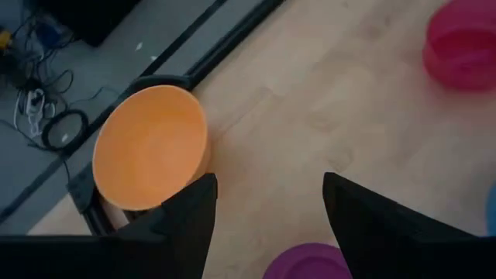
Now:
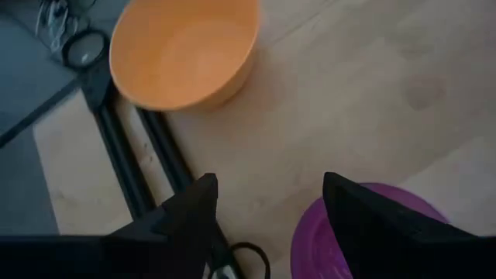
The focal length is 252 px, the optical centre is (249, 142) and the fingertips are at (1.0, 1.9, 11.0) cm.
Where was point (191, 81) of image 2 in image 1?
[166, 176]
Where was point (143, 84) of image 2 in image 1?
[125, 188]
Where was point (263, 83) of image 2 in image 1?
[221, 168]
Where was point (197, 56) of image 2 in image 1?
[166, 154]
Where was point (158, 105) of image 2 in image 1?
[142, 208]
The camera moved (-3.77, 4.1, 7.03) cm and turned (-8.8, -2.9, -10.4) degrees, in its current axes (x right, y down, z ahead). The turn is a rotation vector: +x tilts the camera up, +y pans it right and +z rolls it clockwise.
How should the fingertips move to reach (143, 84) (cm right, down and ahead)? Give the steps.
Match in image 1: (125, 188)
Lens distortion: small
Corrected for the turn = (125, 188) rotated by (8.8, 2.9, 10.4) degrees = (139, 127)
Shift in y = 127 − 84 = 43 px
Pixels from centre = 127 − 142 = -15 px
Depth = (focal length × move down − pixels from centre × move ahead) ÷ shift = (252 × 4.1 − (-15) × 7.03) ÷ 43 = (1033.2 − (-105.45)) ÷ 43 = 1138.65 ÷ 43 = 26.5 cm
Right of the camera = (x − centre x) × depth ÷ focal length = (143 − 249) × 26.5 ÷ 252 = -11.1 cm
Down from the camera = (y − centre y) × depth ÷ focal length = (84 − 142) × 26.5 ÷ 252 = -6.1 cm
Offset = (right, down, depth) − fingertips = (-11.1, -6.1, 26.5) − (1.0, 1.9, 11.0) = (-12.1, -8.0, 15.5) cm
Would the fingertips close on that exact spot? no
